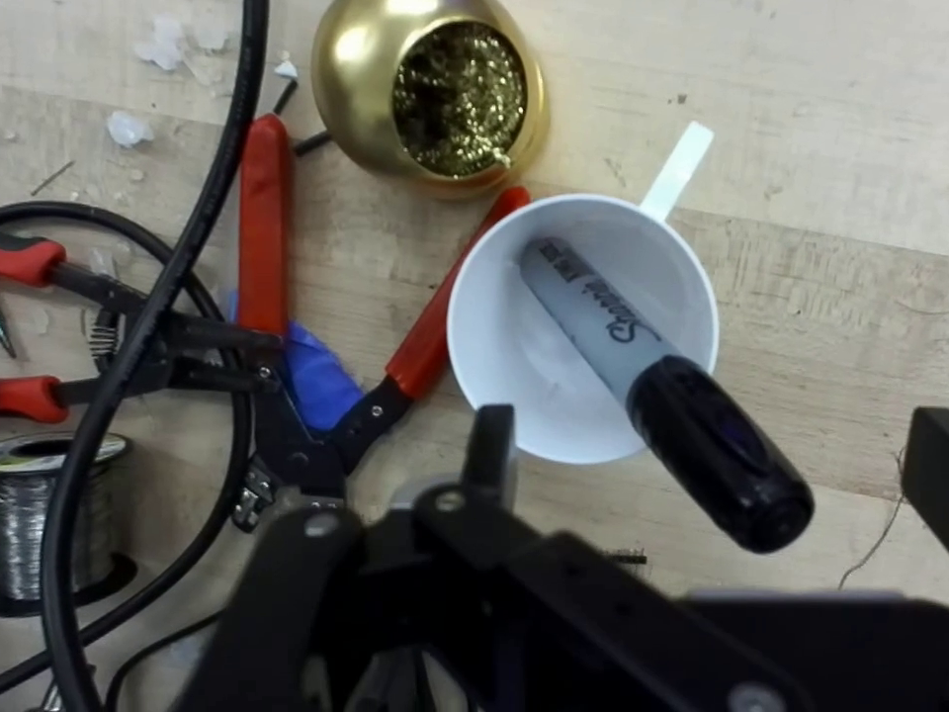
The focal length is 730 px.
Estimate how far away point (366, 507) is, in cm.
29.6
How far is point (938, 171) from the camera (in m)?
0.26
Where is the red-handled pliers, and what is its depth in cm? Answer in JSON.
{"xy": [310, 454], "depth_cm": 28.3}
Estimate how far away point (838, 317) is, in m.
0.27
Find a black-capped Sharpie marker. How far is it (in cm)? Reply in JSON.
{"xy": [650, 379], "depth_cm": 17.3}
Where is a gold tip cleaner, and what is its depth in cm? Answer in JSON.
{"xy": [373, 109], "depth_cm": 20.8}
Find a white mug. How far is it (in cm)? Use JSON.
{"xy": [480, 340], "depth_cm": 21.9}
